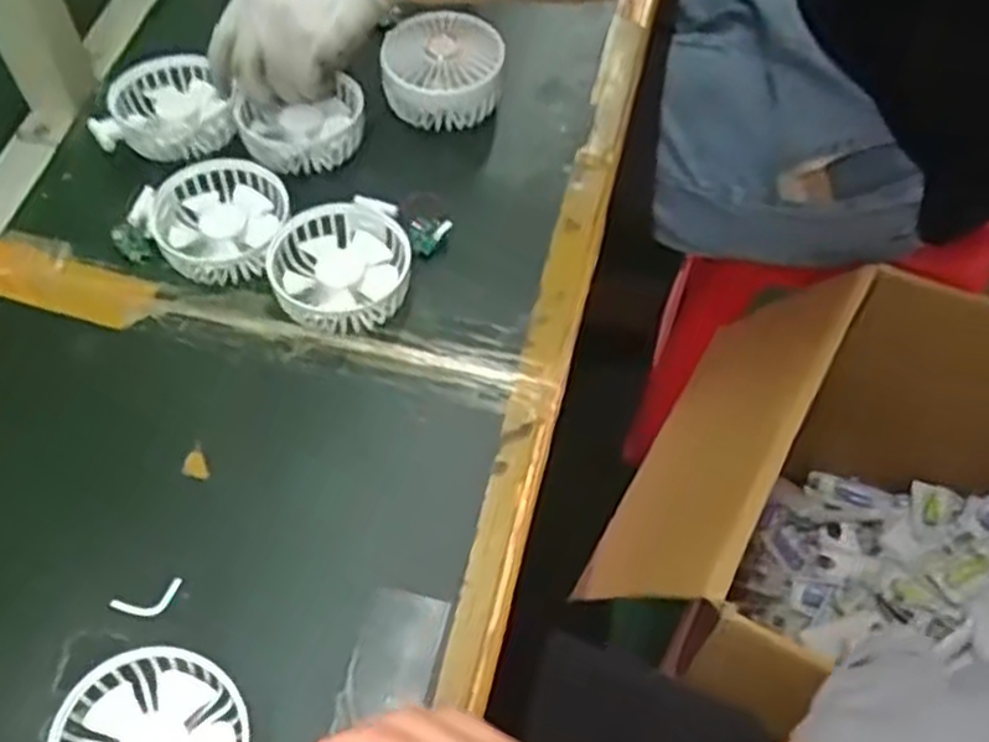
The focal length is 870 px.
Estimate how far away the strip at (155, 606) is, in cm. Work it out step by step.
Edges: (108, 607), (183, 581)
Actual size ≈ 4.3 cm
Size in pixels = √((183 − 108)² + (607 − 581)²) = 79 px
Distance from the camera = focal length × actual size ÷ size in pixels = 870 × 4.3 ÷ 79 = 47.4 cm
